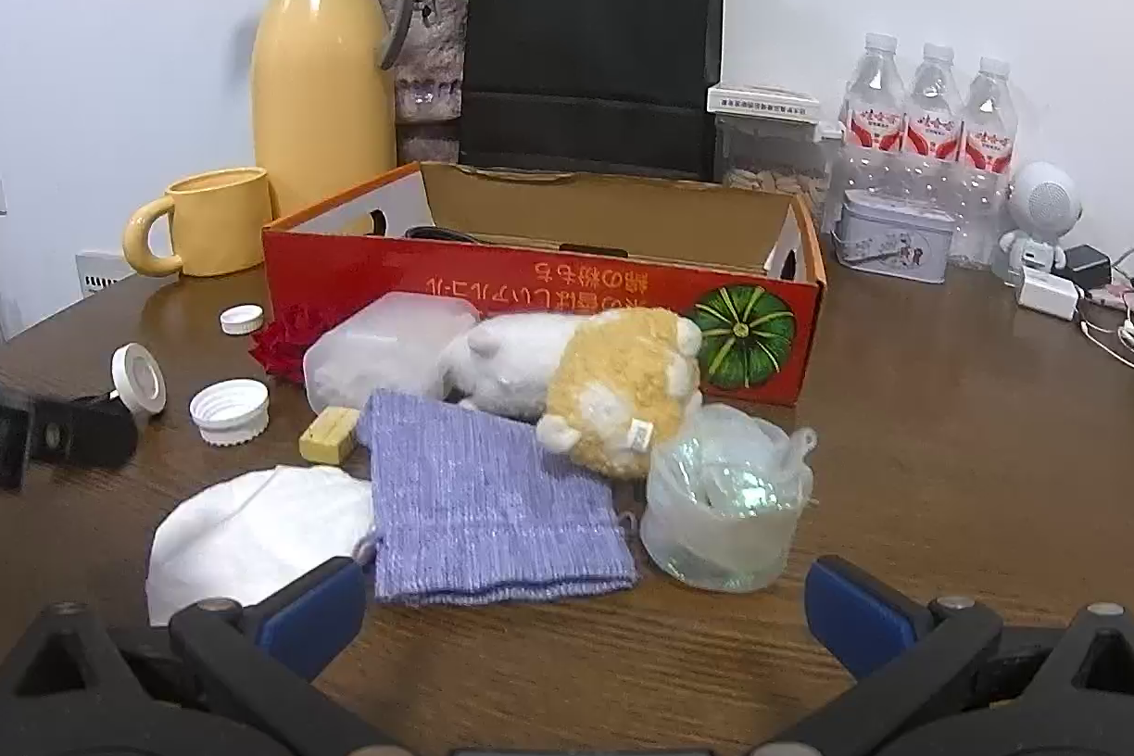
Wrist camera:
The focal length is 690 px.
Suppose a lens blur is added that grows stronger with distance from the camera. Which of the yellow block at <328, 434> or the yellow jug would be less blurred?
A) the yellow block
B) the yellow jug
A
Leave the leftmost of the two items and take the other. Which one gets taken, the yellow block at <328, 434> or the plush toy?
A) the yellow block
B) the plush toy
B
From the camera's view, the space between the plush toy and the white mask lies on which side of the plush toy, left or right?
A) right
B) left
B
Rotating the picture 90 degrees counterclockwise, which would sit farther left, the yellow jug or the red flower at <284, 344>?
A) the yellow jug
B) the red flower
A
Starting from the middle of the photo, should the arm slide left or right to touch the white mask?
A) right
B) left
B
